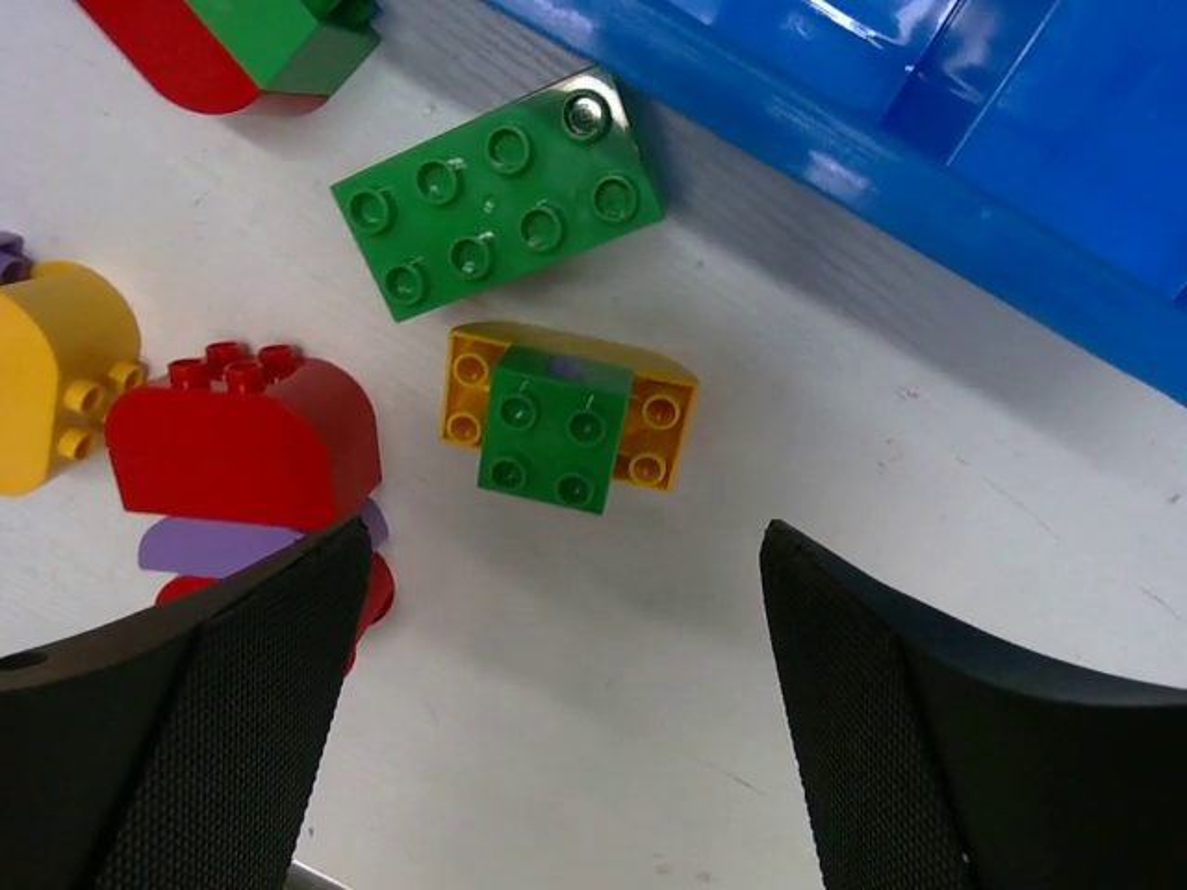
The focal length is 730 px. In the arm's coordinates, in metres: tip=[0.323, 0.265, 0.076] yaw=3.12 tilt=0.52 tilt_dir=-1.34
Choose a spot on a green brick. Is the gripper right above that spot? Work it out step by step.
Green brick: at (559, 406)
Where the gripper would land: (580, 491)
Gap right in the picture ≈ -0.004 m
Gap up in the picture ≈ 0.020 m
Picture right, in the arm's axes = (cos(yaw), sin(yaw)) = (cos(3.12), sin(3.12)) = (-1.000, 0.022)
Picture up, in the arm's axes = (-sin(yaw), cos(yaw)) = (-0.022, -1.000)
Move = gap right × picture right + gap up × picture up = -0.004 × (-1.000, 0.022) + 0.020 × (-0.022, -1.000) = (0.004, -0.020) m
Goal = tip + move = (0.323, 0.265) + (0.004, -0.020) = (0.327, 0.245) m
Distance to move = √(0.004² + (-0.020)²) = 0.02040 m
Lined up (within 0.02 m)? 0.02040 ≥ 0.02, so no
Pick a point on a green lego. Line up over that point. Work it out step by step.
Green lego: at (533, 184)
Where the gripper would land: (580, 491)
Gap right in the picture ≈ -0.009 m
Gap up in the picture ≈ 0.067 m
Picture right, in the arm's axes = (cos(yaw), sin(yaw)) = (cos(3.12), sin(3.12)) = (-1.000, 0.022)
Picture up, in the arm's axes = (-sin(yaw), cos(yaw)) = (-0.022, -1.000)
Move = gap right × picture right + gap up × picture up = -0.009 × (-1.000, 0.022) + 0.067 × (-0.022, -1.000) = (0.008, -0.067) m
Goal = tip + move = (0.323, 0.265) + (0.008, -0.067) = (0.331, 0.198) m
Distance to move = √(0.008² + (-0.067)²) = 0.067 m
Lined up before the move (within 0.02 m)? 0.067 ≥ 0.02, so no
